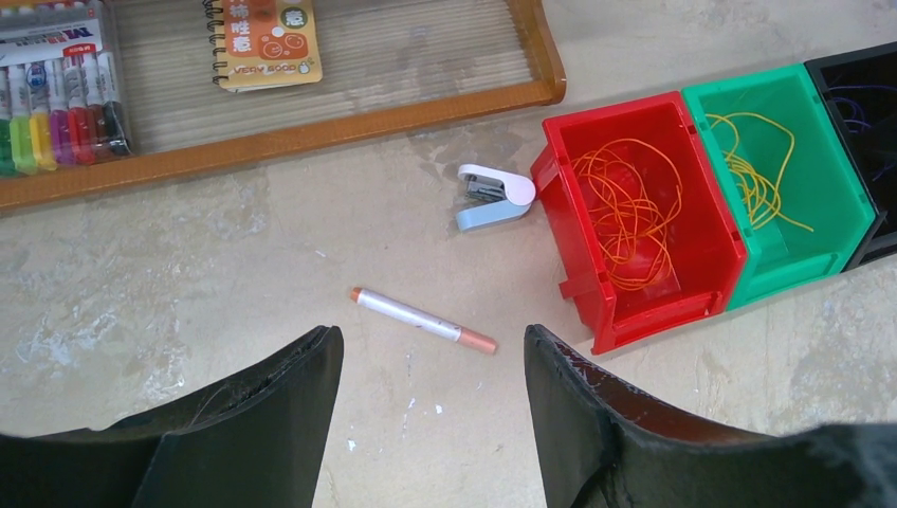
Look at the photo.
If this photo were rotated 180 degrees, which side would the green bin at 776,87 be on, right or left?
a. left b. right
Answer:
a. left
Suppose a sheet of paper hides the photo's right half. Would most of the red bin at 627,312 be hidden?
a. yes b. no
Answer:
a. yes
